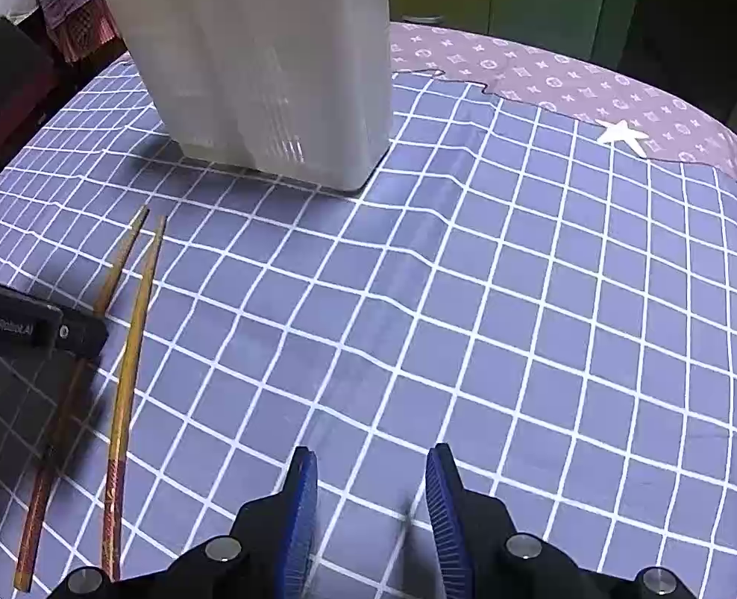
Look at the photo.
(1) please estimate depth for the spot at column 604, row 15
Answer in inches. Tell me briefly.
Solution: It's about 48.3 inches away.
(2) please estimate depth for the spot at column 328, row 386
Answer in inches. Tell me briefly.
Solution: It's about 7.3 inches away.
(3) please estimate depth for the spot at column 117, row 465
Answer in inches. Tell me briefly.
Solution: It's about 6.8 inches away.
